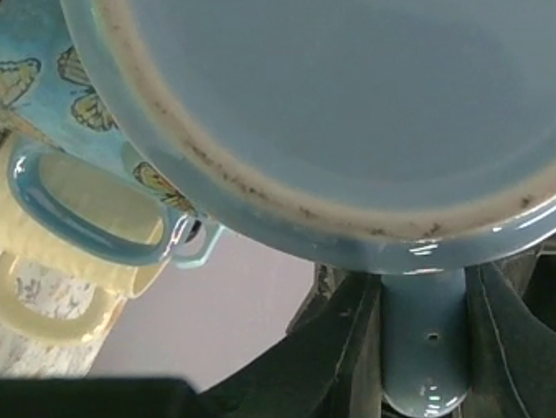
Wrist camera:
**Question:** depth of the point at (233, 326)
No need to be exact.
**Answer:** About 37 inches.

**Question:** depth of the point at (127, 337)
No need to be exact.
**Answer:** About 37 inches.

**Question:** depth of the point at (271, 281)
No need to be exact.
**Answer:** About 37 inches.

**Question:** depth of the point at (147, 313)
No need to be exact.
**Answer:** About 37 inches.

